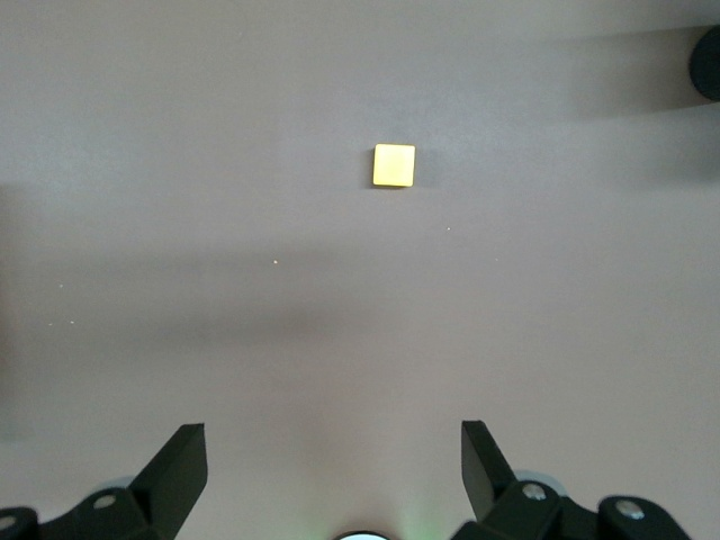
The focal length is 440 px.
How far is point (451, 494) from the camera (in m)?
0.68
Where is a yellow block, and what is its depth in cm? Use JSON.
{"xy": [394, 169], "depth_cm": 54.6}
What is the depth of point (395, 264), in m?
0.61
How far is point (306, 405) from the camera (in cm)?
65.2
